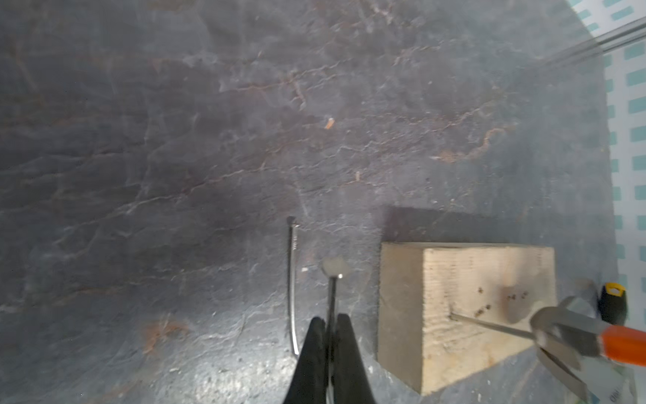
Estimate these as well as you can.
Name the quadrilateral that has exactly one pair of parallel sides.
A trapezoid (or trapezium).

camera-to-point at 490,325 minus camera-to-point at 163,4?
2.3 inches.

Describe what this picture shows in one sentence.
A dark gripper points down at a grey, veined stone-like surface with nails lying on it, beside a pale wooden block and a metal tool with an orange part at the right.

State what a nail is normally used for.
A nail is normally used to fasten pieces of wood or other materials together.

is the point at 69,163 behind the point at 494,153 depth-wise
No.

